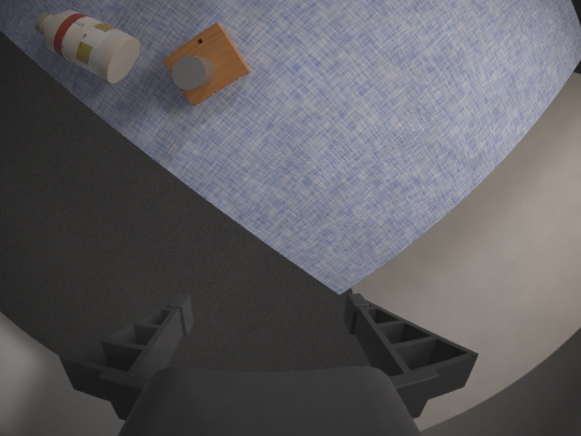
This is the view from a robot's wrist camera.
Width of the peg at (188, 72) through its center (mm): 34
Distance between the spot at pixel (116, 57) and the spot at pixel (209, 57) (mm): 108
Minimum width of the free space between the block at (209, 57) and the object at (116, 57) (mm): 48
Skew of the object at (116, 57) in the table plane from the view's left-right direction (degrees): 37
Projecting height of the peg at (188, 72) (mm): 42
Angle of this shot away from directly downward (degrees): 33
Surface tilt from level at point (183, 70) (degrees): 0
